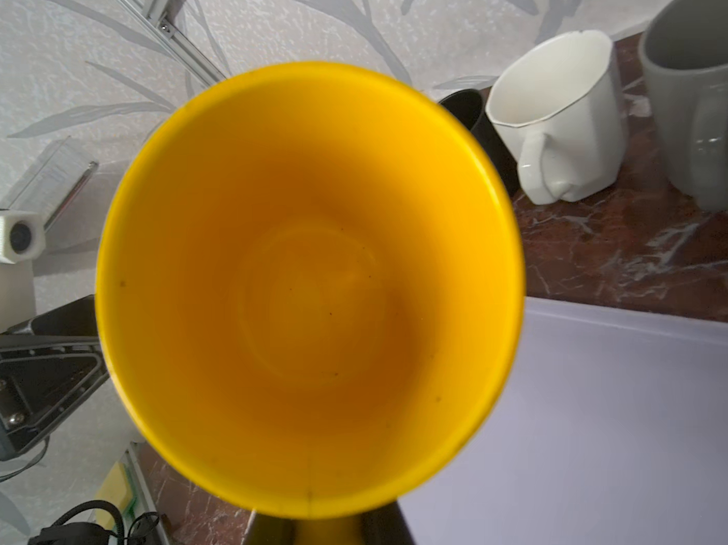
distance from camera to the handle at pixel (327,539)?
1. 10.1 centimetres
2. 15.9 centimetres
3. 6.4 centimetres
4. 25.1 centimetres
3
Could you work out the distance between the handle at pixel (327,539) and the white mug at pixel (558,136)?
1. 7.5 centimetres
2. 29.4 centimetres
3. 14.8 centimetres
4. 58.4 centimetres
2
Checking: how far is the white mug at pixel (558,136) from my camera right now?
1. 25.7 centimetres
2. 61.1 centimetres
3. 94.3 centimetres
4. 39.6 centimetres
1
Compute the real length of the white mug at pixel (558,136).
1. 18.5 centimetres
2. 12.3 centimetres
2
